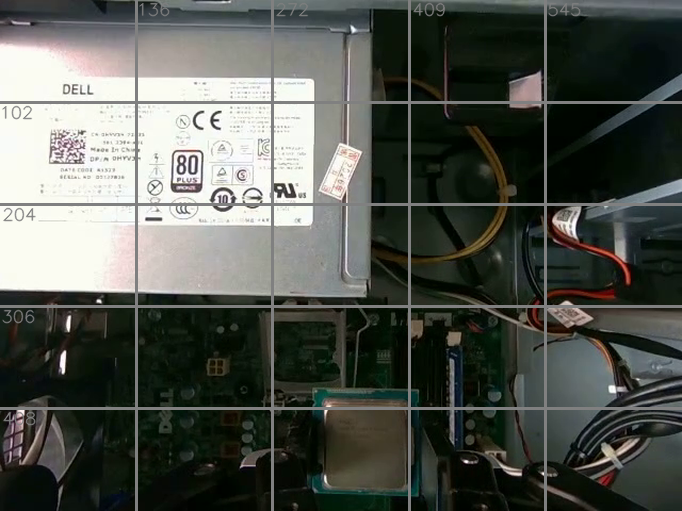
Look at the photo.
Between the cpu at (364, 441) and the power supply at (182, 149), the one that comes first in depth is the power supply.
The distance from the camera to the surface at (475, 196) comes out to twenty-seven centimetres.
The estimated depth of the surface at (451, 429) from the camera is twenty-three centimetres.
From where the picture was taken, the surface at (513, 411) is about twenty-six centimetres away.
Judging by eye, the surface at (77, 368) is twenty-two centimetres from the camera.
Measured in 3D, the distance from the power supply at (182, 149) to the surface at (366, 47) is six centimetres.
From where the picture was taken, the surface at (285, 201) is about twelve centimetres away.
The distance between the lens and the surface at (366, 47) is twelve centimetres.
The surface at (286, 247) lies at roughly twelve centimetres from the camera.
